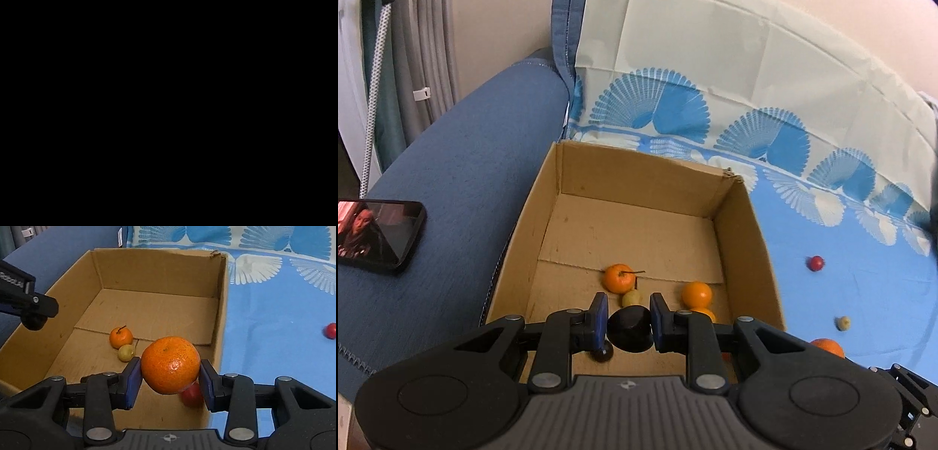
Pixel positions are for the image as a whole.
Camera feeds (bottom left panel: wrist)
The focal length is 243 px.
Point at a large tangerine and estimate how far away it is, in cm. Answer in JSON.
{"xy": [170, 365], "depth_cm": 12.3}
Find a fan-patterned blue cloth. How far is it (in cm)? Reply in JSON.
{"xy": [286, 342], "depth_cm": 41.2}
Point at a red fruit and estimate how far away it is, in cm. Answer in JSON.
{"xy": [192, 396], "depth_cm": 30.0}
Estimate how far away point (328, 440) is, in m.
0.047
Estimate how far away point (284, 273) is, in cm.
57.2
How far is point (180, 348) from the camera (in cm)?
13.1
